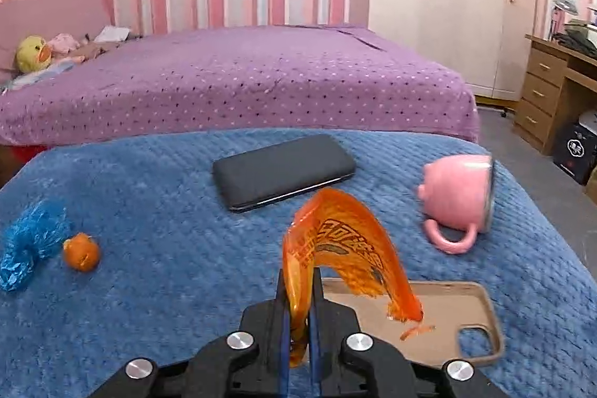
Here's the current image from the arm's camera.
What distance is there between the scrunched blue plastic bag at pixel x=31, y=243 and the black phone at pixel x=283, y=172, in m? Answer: 0.275 m.
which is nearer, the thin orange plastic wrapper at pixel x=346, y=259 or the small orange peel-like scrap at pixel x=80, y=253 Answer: The thin orange plastic wrapper.
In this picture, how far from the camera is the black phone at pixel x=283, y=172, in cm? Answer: 35.4 cm.
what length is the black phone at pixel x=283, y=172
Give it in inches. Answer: 6.3 in.
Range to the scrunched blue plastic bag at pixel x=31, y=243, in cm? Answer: 22.5 cm.
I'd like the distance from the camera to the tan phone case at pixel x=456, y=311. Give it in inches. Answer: 8.8 in.
